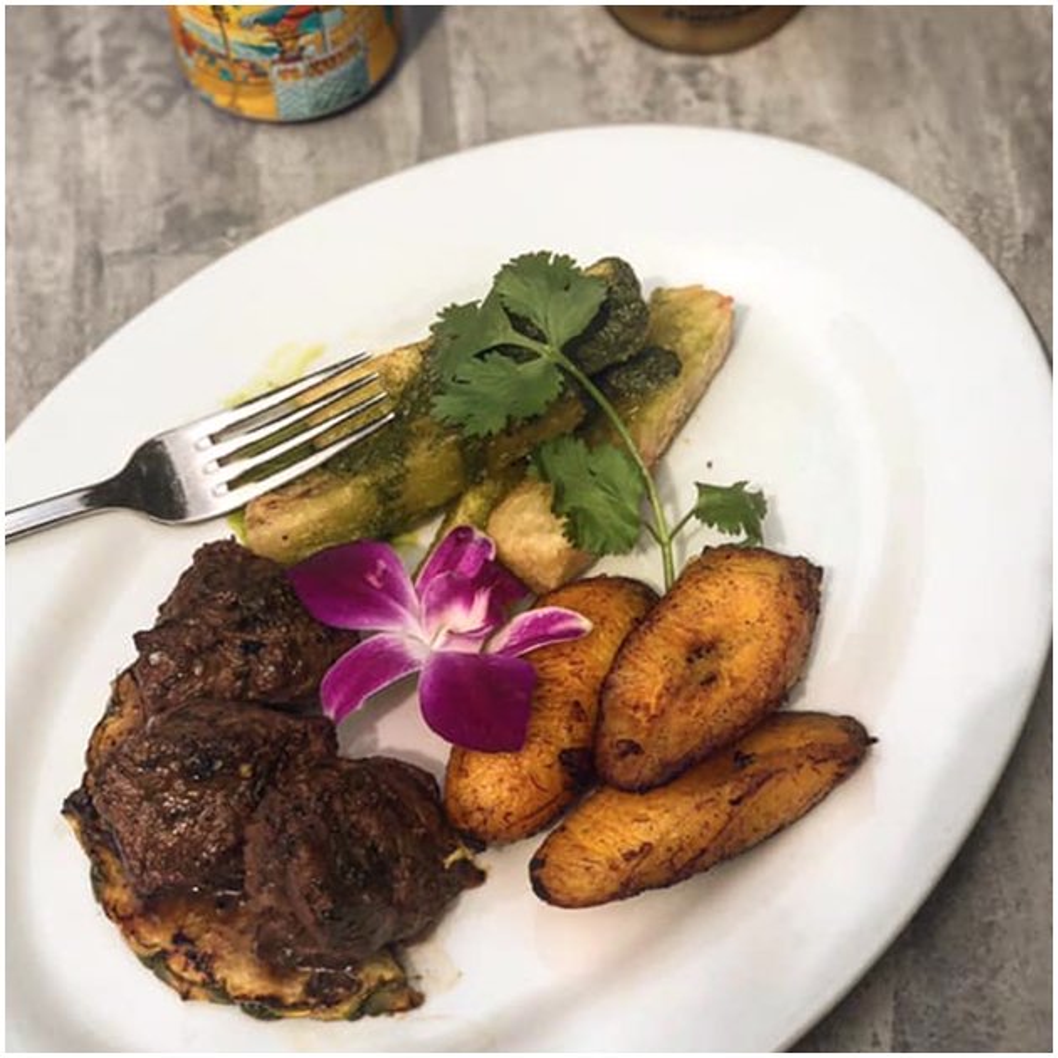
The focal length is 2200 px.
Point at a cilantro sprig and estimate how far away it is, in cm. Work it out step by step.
Pixel: (533, 377)
Endpoints: (472, 303), (674, 578)
Size in the image = √((674 - 472)² + (578 - 303)²) = 341 px
Physical size ≈ 9.4 cm
Depth = focal length × physical size / size in the image = 2200 × 9.4 / 341 = 60.6 cm
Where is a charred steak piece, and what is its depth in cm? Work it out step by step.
Pixel: (197, 790)
Endpoints: (116, 850), (324, 719)
Size in the image = √((324 - 116)² + (850 - 719)²) = 246 px
Physical size ≈ 6.2 cm
Depth = focal length × physical size / size in the image = 2200 × 6.2 / 246 = 55.4 cm
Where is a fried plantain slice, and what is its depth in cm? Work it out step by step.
Pixel: (697, 813)
Endpoints: (533, 887), (865, 733)
Size in the image = √((865 - 533)² + (887 - 733)²) = 366 px
Physical size ≈ 9.1 cm
Depth = focal length × physical size / size in the image = 2200 × 9.1 / 366 = 54.7 cm
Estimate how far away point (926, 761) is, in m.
0.563
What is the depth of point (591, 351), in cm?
62.0
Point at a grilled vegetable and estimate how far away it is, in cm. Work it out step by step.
Pixel: (427, 444)
Endpoints: (252, 548), (645, 309)
Size in the image = √((645 - 252)² + (548 - 309)²) = 460 px
Physical size ≈ 13.0 cm
Depth = focal length × physical size / size in the image = 2200 × 13.0 / 460 = 62.2 cm
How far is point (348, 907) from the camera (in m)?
0.537
